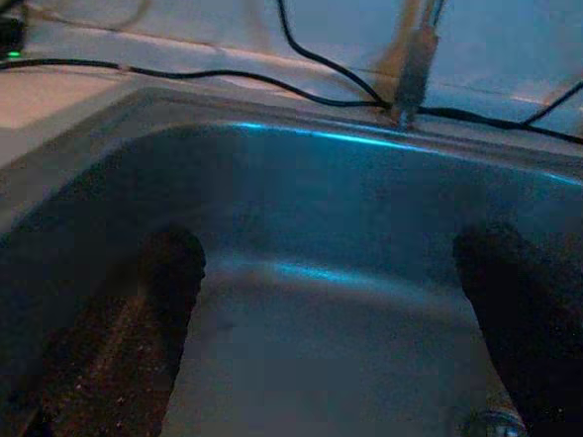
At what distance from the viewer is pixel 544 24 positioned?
383 mm

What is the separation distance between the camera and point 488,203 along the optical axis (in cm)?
37.9

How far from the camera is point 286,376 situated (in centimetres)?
34.4

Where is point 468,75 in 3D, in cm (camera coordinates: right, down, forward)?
(18.9, -15.2, 42.0)

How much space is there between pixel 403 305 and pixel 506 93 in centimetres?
25.6

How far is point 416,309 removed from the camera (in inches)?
16.53

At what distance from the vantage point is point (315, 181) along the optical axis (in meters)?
0.388

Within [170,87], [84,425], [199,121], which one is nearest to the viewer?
[84,425]

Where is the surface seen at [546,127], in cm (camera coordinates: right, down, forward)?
(28.2, -10.1, 43.4)

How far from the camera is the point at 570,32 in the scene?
384 mm

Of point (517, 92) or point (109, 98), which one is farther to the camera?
point (517, 92)

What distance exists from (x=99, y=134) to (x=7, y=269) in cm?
13.5

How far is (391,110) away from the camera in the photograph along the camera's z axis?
0.389 meters

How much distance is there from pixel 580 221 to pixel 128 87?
443 millimetres

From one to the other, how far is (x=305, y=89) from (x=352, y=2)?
0.311ft

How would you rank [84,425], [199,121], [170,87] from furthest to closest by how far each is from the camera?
[170,87] → [199,121] → [84,425]

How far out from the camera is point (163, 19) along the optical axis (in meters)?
0.414

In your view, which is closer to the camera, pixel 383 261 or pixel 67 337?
pixel 67 337

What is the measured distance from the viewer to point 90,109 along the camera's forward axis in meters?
0.335

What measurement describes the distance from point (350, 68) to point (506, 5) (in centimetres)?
15.7

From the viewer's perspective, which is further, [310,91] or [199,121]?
[310,91]

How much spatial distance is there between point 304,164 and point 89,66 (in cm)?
25.5

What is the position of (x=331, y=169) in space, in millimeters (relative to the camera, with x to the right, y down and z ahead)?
(38, -47, 382)
